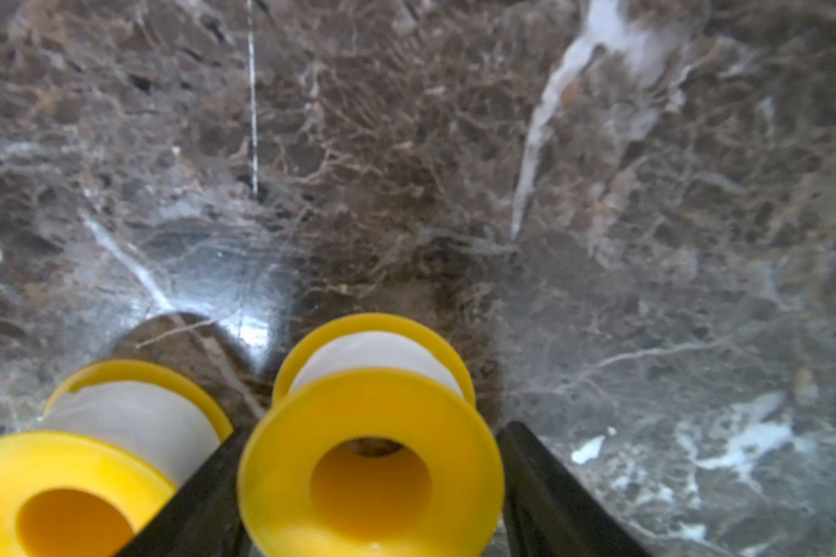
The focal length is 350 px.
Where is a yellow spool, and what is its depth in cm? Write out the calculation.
Location: (291, 476)
Edge pixels: (251, 436), (492, 436)
Apparent span = 492 - 251 = 241 px
Actual span ≈ 4.6 cm
Distance = focal length × actual span / apparent span = 350 × 4.6 / 241 = 6.7 cm
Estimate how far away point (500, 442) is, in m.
0.093
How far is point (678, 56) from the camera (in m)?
0.077
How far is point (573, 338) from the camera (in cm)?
9.5
